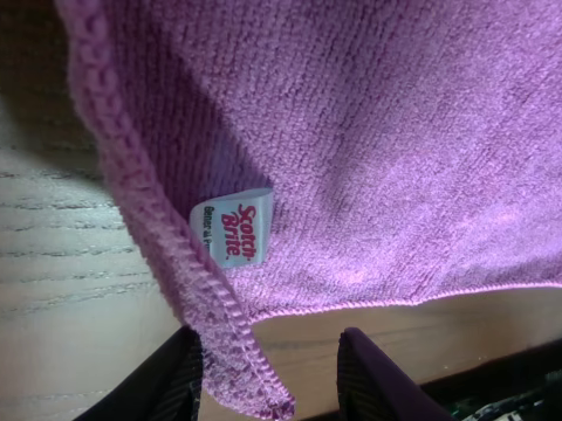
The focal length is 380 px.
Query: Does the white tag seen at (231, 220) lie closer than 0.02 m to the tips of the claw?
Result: Nope
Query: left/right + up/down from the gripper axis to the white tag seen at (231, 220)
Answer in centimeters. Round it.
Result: Go 1 cm to the left and 3 cm up.
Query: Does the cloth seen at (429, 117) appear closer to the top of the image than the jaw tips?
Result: Yep.
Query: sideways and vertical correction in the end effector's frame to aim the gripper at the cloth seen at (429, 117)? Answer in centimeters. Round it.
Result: The sideways and vertical offset from the gripper's axis to the cloth seen at (429, 117) is 4 cm to the right and 5 cm up.
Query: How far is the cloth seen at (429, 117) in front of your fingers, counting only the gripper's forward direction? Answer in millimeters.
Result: 26 mm from the fingertips.
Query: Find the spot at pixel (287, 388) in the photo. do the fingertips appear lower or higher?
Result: The fingertips are higher in the photo.
